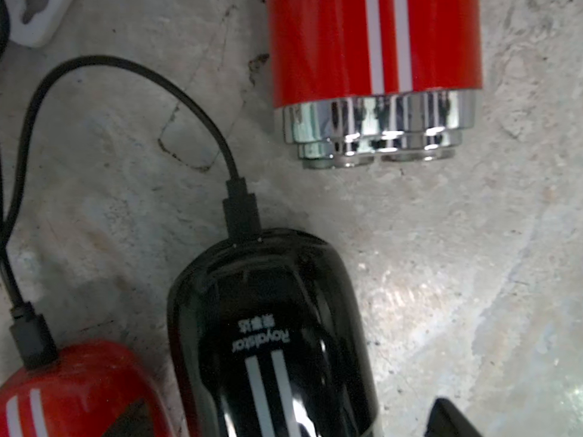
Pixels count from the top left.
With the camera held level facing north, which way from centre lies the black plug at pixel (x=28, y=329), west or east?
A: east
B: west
B

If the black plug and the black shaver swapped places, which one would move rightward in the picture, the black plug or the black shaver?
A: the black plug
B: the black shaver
A

